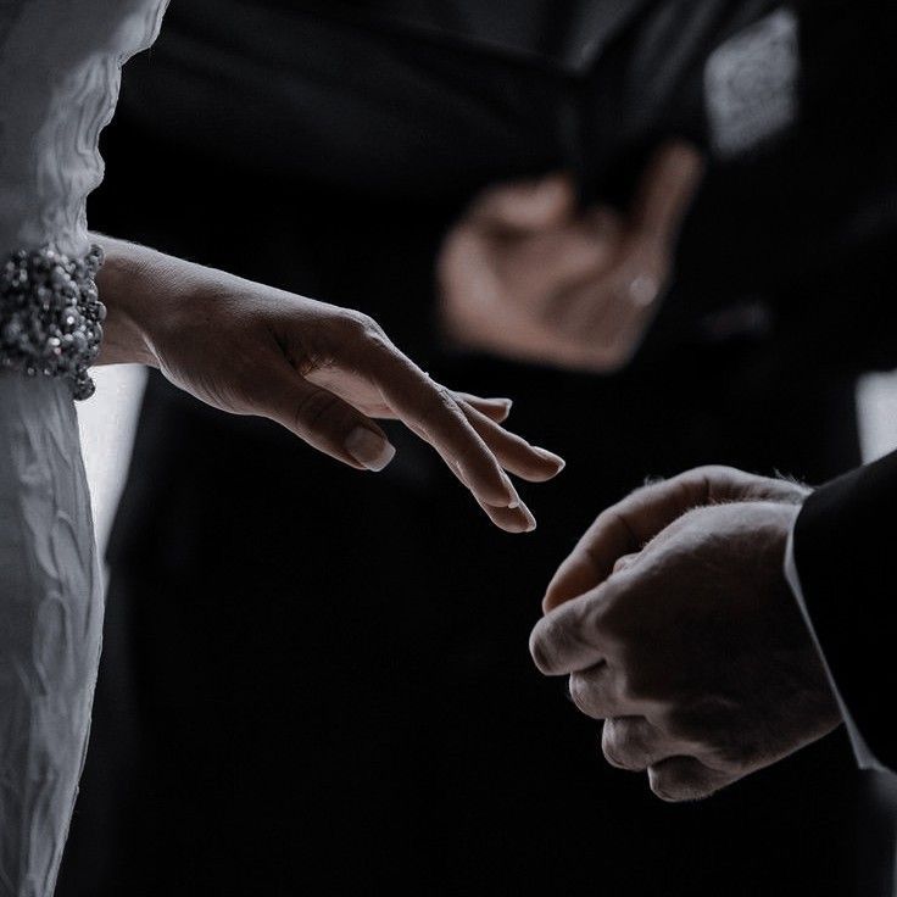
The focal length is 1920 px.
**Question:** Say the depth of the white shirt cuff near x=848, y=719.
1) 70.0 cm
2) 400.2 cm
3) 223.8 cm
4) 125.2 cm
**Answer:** 1)

